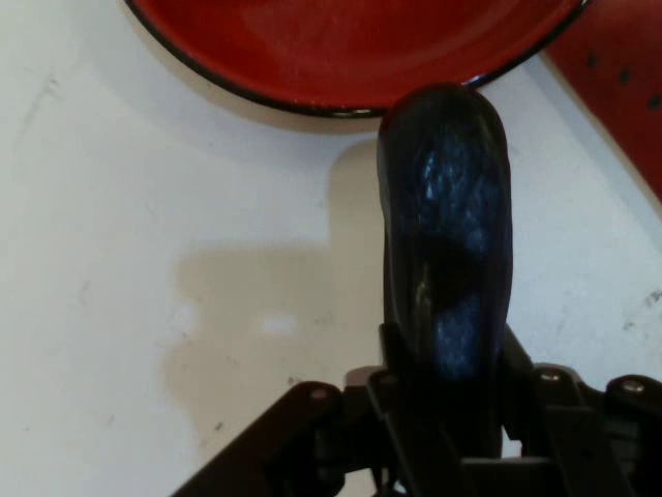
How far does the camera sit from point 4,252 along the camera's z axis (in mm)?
308

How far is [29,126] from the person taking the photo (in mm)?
312

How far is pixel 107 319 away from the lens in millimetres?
300

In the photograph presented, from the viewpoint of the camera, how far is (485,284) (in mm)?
151

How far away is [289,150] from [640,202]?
160 millimetres

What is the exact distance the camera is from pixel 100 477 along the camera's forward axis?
0.296 meters

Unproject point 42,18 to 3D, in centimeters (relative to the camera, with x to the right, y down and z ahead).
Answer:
(-14.4, -11.5, 31.6)

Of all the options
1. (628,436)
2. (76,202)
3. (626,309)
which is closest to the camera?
(628,436)

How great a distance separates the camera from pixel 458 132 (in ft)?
0.493

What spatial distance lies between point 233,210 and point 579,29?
0.171m

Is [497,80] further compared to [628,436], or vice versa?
[497,80]

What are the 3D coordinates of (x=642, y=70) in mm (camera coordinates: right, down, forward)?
(124, -71, 253)

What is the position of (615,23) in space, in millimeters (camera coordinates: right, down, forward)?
(114, -90, 253)

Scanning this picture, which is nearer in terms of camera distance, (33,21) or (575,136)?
(575,136)

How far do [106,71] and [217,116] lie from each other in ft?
0.200

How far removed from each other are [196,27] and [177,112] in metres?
0.042

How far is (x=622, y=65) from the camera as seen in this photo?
256mm

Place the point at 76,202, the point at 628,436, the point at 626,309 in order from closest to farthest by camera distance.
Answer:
the point at 628,436, the point at 626,309, the point at 76,202

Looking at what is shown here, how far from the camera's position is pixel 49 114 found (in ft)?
1.021

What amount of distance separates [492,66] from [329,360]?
146 mm

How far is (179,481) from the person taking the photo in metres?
0.293

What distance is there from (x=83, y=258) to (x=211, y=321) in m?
0.070
